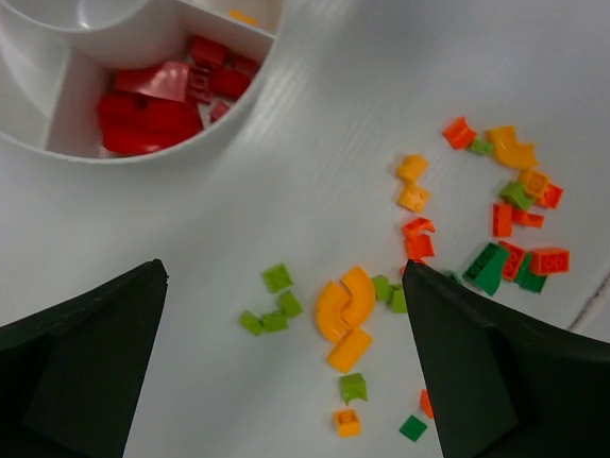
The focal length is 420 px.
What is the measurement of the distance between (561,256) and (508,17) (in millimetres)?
170

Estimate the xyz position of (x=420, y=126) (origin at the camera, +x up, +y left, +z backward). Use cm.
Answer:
(6.8, -7.7, -27.7)

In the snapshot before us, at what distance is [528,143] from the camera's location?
29.0cm

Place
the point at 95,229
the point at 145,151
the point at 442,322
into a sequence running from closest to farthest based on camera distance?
the point at 442,322, the point at 145,151, the point at 95,229

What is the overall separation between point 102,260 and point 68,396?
0.187m

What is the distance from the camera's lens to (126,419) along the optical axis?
119 mm

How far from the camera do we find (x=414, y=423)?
314mm

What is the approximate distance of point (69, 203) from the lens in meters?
0.251

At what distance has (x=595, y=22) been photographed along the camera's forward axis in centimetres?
28.3

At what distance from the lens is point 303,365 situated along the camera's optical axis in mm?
293

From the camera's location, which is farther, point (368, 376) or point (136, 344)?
point (368, 376)

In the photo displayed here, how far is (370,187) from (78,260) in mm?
193

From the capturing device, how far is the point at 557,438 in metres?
0.065

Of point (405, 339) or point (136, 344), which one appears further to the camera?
point (405, 339)

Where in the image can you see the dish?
(185, 154)

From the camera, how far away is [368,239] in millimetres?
285

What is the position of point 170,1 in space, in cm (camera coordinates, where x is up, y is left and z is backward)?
(8.6, 5.1, -15.5)

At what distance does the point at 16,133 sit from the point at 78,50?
0.142ft
